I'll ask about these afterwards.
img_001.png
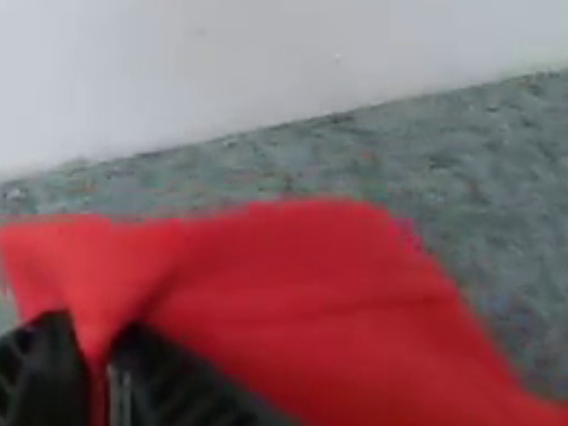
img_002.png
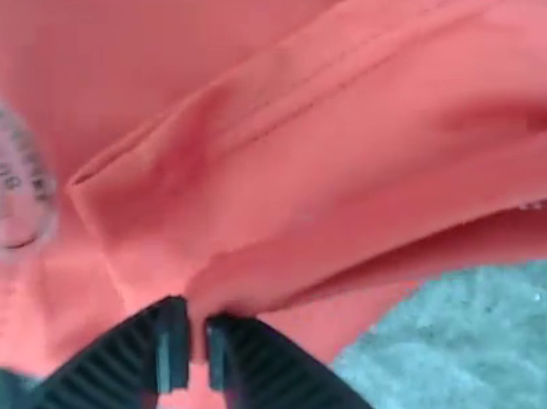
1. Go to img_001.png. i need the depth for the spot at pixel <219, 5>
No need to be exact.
approximately 329 mm
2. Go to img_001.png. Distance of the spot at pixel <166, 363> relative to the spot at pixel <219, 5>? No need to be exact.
approximately 224 mm
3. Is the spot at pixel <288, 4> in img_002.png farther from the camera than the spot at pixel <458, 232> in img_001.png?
nope
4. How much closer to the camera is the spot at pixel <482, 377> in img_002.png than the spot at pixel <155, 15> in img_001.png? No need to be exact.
156 mm
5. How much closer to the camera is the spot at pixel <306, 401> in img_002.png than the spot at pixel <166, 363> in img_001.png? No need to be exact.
28 mm
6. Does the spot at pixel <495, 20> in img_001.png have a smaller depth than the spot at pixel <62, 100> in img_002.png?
nope
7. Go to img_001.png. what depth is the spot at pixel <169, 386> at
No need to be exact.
approximately 119 mm
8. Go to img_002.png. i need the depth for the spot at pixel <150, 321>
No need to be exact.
approximately 116 mm
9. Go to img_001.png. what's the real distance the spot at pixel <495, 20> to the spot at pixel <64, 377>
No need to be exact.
approximately 273 mm
